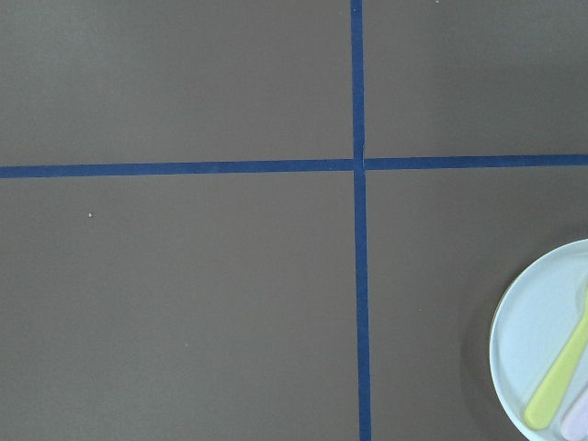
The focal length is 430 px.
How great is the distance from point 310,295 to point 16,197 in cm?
27.2

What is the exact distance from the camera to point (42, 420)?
0.375 m

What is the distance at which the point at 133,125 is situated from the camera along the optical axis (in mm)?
372

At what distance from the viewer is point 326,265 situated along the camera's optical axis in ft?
1.214

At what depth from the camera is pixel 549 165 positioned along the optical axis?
0.366 metres

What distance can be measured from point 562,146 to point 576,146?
0.47 inches

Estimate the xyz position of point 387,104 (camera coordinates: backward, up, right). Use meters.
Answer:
(-0.368, 0.102, 0.081)

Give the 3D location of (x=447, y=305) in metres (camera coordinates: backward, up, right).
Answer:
(-0.369, -0.072, 0.133)

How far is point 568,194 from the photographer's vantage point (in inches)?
14.41

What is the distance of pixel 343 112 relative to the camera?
1.211ft

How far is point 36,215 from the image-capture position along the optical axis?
0.374m

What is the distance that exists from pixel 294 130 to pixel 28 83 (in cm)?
23.9

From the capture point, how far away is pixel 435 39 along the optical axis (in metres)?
0.367

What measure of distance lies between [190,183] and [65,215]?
114mm

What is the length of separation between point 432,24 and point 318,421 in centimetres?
35.8

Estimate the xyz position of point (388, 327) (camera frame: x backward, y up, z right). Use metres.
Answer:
(-0.369, -0.091, 0.082)

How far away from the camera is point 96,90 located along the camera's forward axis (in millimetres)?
373

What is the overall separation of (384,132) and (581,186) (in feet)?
0.574
